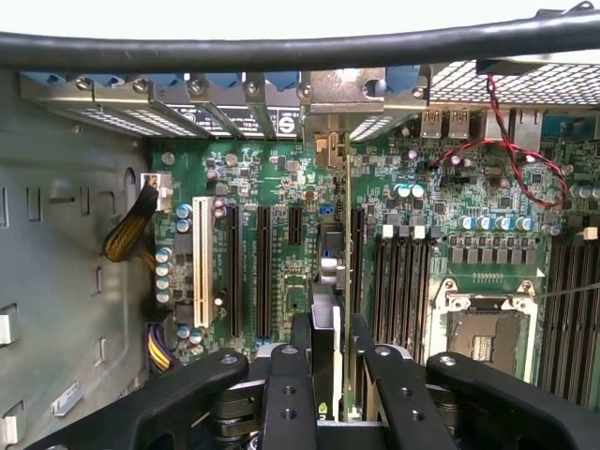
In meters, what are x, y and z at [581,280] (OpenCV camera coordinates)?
(0.198, 0.036, 0.256)

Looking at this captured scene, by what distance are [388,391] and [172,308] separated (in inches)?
7.87

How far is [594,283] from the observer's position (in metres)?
0.258

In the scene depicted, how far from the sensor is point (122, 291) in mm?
222

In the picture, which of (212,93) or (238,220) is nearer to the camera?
(212,93)

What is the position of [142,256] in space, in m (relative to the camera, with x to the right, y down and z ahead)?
(-0.103, 0.018, 0.242)

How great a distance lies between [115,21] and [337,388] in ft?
0.437

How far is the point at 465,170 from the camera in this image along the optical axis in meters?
0.249

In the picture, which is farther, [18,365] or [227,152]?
[227,152]

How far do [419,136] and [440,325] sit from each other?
132 mm

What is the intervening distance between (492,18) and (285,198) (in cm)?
17.0

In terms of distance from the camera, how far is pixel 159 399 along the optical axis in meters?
0.084

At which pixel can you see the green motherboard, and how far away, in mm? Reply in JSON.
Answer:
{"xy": [281, 187], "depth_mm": 248}

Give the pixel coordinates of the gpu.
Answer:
[348, 243]

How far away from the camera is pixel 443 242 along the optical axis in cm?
25.4

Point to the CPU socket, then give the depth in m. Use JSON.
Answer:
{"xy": [484, 337], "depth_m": 0.262}

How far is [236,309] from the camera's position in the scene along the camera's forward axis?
0.249 metres

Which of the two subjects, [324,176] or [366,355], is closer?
[366,355]

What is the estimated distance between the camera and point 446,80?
15.8cm

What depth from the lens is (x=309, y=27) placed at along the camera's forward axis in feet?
0.299
